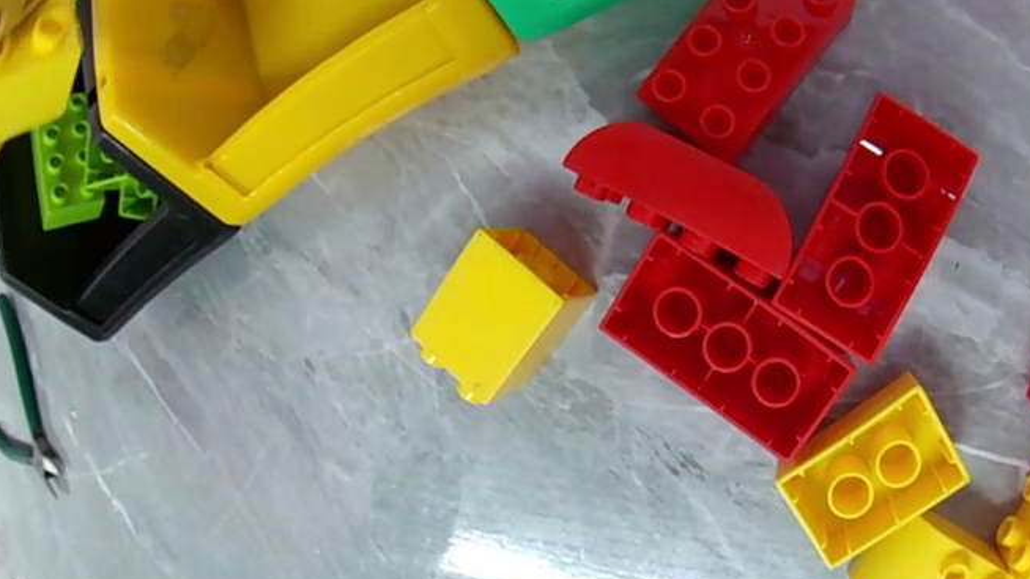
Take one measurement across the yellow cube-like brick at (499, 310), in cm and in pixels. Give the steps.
True size ≈ 4.6 cm
Edges: (449, 372), (549, 249)
Apparent size = √((549 - 449)² + (372 - 249)²) = 159 px
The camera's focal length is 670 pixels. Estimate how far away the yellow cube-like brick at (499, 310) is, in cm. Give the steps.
Depth = focal length · true size / apparent size = 670 · 4.6 / 159 = 19.4 cm
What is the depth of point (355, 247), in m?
0.23
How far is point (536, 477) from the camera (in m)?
0.22
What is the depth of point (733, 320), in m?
0.17
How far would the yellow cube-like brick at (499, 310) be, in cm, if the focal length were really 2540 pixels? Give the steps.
Depth = focal length · true size / apparent size = 2540 · 4.6 / 159 = 73.5 cm
